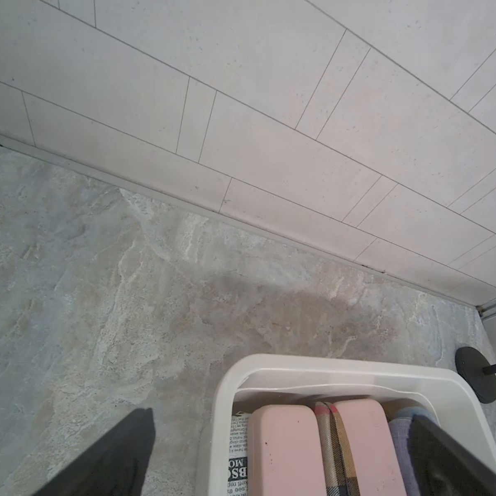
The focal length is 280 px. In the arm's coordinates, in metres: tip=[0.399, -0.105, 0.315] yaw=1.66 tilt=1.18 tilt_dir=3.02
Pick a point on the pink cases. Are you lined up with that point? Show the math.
Pink cases: pixel (285, 446)
Spot straight below the gripper: (163, 467)
Offset right in the picture ≈ 0.082 m
Offset up in the picture ≈ 0.010 m
Picture right, in the arm's axes = (cos(yaw), sin(yaw)) = (cos(1.66), sin(1.66)) = (-0.089, 0.996)
Picture up, in the arm's axes = (-sin(yaw), cos(yaw)) = (-0.996, -0.089)
Move = offset right × picture right + offset up × picture up = 0.082 × (-0.089, 0.996) + 0.010 × (-0.996, -0.089) = (-0.017, 0.081) m
Goal = tip + move = (0.399, -0.105) + (-0.017, 0.081) = (0.382, -0.024) m
Distance to move = √((-0.017)² + 0.081²) = 0.083 m
Lined up (within 0.02 m)? 0.083 ≥ 0.02, so no
